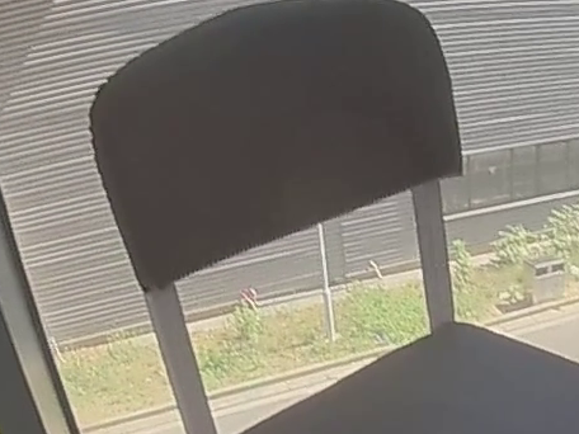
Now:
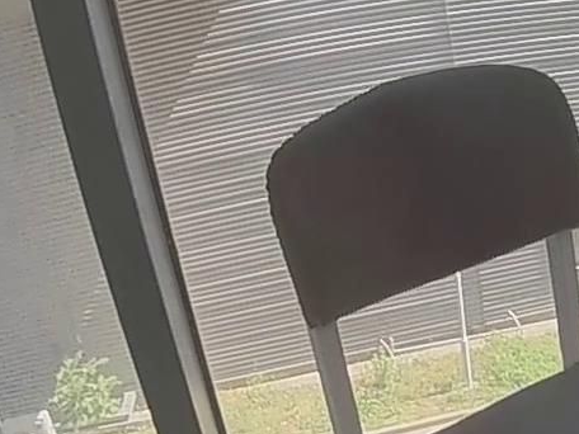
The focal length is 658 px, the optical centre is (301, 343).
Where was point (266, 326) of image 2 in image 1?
[119, 281]
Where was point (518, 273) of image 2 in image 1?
[382, 224]
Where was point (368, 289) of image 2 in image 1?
[211, 247]
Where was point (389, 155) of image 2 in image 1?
[234, 91]
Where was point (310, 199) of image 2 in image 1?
[140, 142]
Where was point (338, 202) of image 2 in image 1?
[174, 145]
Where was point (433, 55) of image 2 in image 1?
out of view
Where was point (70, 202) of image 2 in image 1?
out of view
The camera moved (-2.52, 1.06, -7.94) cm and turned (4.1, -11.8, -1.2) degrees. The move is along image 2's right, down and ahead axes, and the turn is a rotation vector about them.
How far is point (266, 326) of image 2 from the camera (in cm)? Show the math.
Match in image 1: (119, 281)
Lens distortion: small
Corrected for the turn = (119, 281) rotated by (-4.1, 11.8, 1.2) degrees = (260, 327)
Parallax in x = 260 - 266 = -6 px, too small to triangulate
Depth by eye ~ 104.5 cm
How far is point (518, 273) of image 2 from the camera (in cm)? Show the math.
Match in image 1: (382, 224)
Lens distortion: too large to triangulate
Depth by eye ~ 105.0 cm
